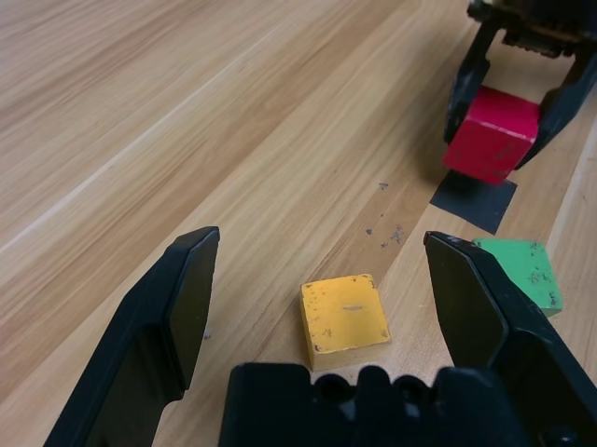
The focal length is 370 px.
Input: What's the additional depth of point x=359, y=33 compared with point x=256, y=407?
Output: 12.4 inches farther.
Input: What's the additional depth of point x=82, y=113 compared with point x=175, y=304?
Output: 9.2 inches farther.
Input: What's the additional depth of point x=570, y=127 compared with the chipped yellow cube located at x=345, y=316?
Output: 4.6 inches farther.
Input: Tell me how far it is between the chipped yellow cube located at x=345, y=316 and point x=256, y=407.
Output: Around 5.1 inches, point to point.
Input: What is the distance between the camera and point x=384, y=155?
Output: Close to 11.3 inches.
